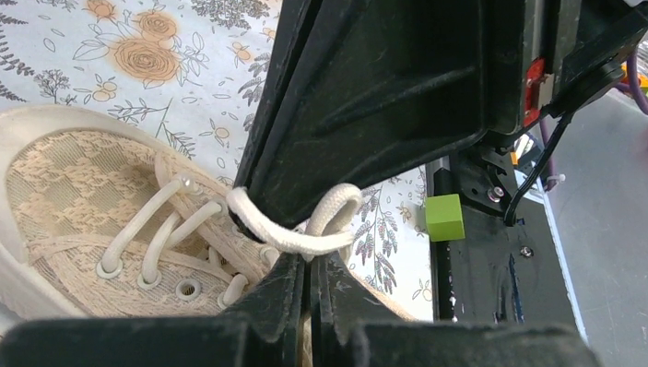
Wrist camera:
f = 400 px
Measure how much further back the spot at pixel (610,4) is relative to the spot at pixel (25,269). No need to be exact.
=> 0.14 meters
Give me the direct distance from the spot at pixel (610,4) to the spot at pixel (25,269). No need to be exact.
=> 0.37 meters
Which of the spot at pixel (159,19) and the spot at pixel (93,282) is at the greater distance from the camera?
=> the spot at pixel (159,19)
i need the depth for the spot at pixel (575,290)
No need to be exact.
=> 0.33 meters
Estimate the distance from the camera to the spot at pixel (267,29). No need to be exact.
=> 0.36 meters
